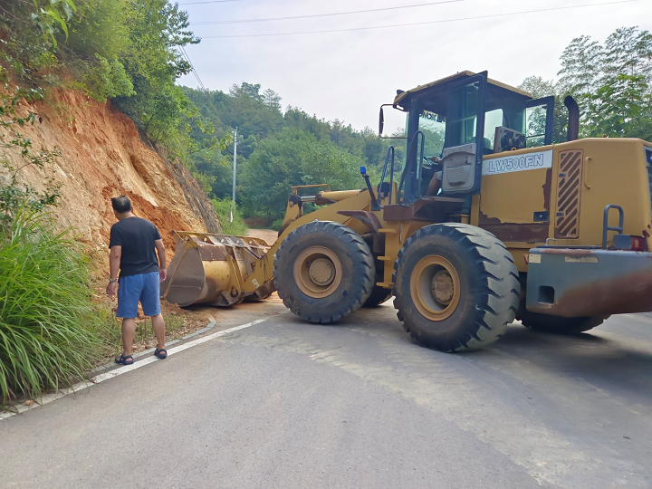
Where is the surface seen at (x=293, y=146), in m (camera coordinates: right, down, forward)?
(-2.68, -8.18, 39.88)

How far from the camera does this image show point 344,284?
269 inches

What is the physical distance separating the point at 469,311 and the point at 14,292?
4.30m

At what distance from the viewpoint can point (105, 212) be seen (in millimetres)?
9125

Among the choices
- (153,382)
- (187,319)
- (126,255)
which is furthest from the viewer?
(187,319)

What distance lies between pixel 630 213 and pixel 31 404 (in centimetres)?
567

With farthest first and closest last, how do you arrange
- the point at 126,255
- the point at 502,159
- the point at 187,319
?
the point at 187,319 → the point at 502,159 → the point at 126,255

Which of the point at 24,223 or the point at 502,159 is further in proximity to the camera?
the point at 502,159

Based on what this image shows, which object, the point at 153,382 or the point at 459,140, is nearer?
the point at 153,382

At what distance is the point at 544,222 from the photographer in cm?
549

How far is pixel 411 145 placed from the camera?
6.94 metres

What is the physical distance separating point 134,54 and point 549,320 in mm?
10428

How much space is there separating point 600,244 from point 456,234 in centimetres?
144

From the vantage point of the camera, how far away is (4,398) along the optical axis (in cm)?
354

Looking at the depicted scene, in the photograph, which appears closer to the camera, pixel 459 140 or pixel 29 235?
pixel 29 235

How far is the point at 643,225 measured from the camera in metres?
4.80

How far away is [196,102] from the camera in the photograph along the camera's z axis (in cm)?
7100

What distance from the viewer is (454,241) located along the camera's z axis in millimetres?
5438

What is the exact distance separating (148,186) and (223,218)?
1644cm

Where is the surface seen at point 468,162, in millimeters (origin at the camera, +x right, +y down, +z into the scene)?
(1843, -1059, 6191)

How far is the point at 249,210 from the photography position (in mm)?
41875

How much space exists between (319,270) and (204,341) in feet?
7.20

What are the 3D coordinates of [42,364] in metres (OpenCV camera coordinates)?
(-2.25, 0.95, 3.80)
